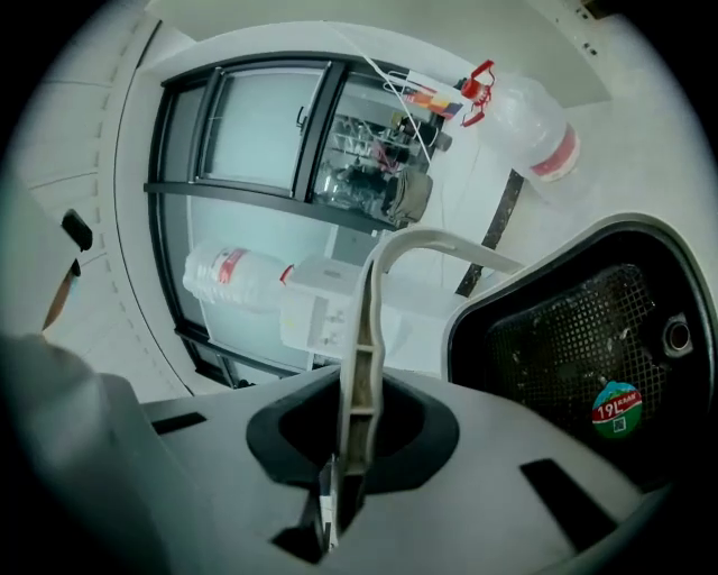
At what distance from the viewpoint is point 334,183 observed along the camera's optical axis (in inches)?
35.55

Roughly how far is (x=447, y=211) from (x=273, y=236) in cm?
99.9

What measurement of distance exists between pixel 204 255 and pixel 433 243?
772 mm

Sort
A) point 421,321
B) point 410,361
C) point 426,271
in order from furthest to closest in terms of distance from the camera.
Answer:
point 426,271 → point 410,361 → point 421,321

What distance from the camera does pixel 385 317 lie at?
526 millimetres

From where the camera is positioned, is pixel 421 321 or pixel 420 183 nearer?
pixel 421 321

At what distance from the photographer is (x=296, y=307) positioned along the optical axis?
51.5cm

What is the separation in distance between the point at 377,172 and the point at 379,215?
25.4 centimetres

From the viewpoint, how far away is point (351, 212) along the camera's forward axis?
91.4 centimetres

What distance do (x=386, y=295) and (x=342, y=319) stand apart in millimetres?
167

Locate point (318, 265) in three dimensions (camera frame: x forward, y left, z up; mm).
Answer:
(628, 154, 68)

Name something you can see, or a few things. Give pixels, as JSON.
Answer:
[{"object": "handle", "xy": [365, 371]}, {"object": "container", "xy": [572, 327]}]

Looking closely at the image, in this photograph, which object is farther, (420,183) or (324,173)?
(324,173)

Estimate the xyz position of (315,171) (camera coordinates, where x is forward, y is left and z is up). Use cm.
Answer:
(85.8, 24.8, 64.9)

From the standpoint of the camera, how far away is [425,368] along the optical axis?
2.110 feet

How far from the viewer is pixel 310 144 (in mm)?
740

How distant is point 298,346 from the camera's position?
1.961 feet

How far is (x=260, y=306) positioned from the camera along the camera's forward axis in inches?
22.67
